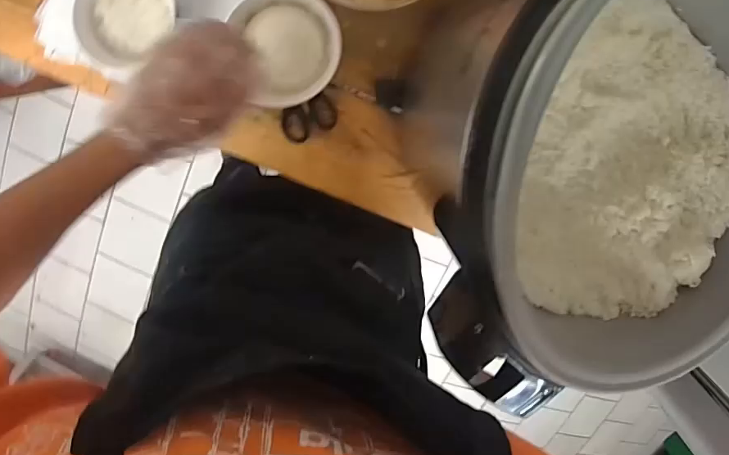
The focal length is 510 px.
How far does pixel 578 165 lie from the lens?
480 mm

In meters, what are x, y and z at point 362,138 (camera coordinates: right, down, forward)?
(-0.002, -0.108, 0.609)

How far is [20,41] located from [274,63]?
355mm

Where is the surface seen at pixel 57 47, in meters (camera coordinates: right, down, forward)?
(-0.385, -0.216, 0.520)

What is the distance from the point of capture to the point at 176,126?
15.12 inches

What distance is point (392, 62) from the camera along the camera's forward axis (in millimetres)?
579

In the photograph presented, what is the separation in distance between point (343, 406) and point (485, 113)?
0.667 ft

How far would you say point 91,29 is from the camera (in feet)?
1.61

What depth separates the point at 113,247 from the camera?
133.0 centimetres

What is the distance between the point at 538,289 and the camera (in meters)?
0.44

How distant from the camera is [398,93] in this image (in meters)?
0.57

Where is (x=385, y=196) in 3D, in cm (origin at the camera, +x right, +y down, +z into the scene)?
(2.6, -3.8, 62.7)

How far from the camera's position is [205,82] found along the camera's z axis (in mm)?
381

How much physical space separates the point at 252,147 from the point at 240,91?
0.593 feet

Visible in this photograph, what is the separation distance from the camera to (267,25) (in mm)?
505
